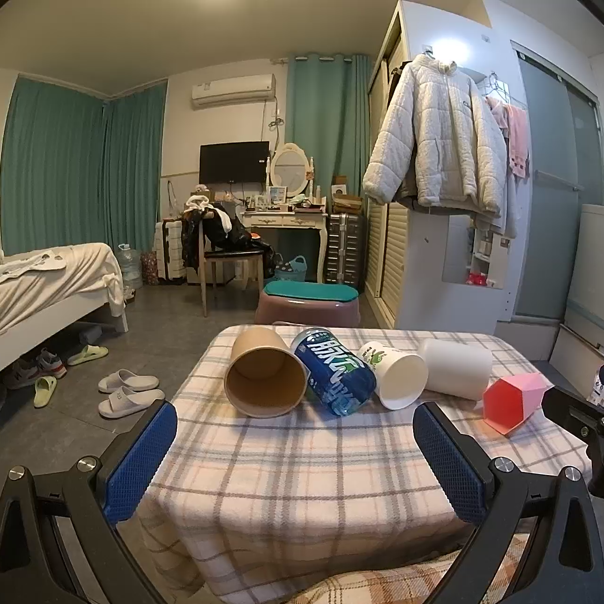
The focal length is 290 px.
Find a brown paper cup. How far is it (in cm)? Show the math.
Location: (264, 380)
Endpoints: (229, 401), (290, 352)
Span in pixels = √((290 - 229)² + (401 - 352)²) = 78 px
Real span ≈ 9.1 cm
Distance from the camera = focal length × real span / span in pixels = 290 × 9.1 / 78 = 33.8 cm
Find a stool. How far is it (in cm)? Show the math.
Location: (332, 305)
Endpoints: (259, 301), (358, 306)
Span in pixels = √((358 - 259)² + (306 - 301)²) = 99 px
Real span ≈ 31.6 cm
Distance from the camera = focal length × real span / span in pixels = 290 × 31.6 / 99 = 92.6 cm
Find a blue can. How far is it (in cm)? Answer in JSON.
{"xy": [340, 380], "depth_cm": 28.9}
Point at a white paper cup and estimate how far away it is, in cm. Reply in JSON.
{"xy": [399, 371], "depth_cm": 31.2}
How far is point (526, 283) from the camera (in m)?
1.264
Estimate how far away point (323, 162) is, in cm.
249.2
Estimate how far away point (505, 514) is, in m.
0.043
